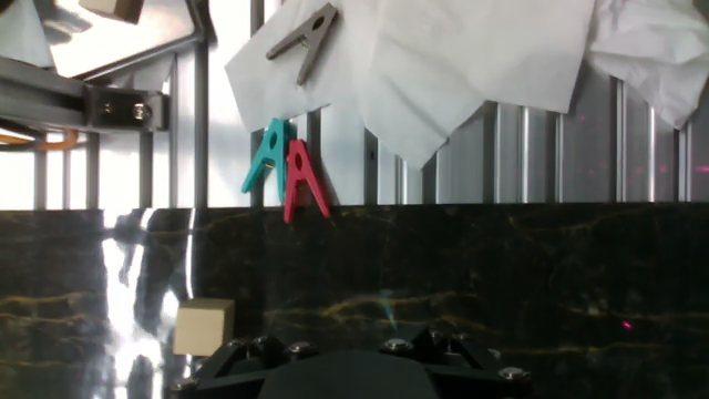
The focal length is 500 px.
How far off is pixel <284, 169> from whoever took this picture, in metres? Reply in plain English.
The camera is separated from pixel <284, 169> by 0.337m.

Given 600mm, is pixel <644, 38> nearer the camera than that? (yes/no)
yes

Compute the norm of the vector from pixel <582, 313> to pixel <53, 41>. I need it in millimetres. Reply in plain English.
The distance of pixel <582, 313> from pixel <53, 41> is about 403mm.

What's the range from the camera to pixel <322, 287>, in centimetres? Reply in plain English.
Pixel <322, 287> is at a depth of 34.5cm.

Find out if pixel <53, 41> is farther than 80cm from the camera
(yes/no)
no

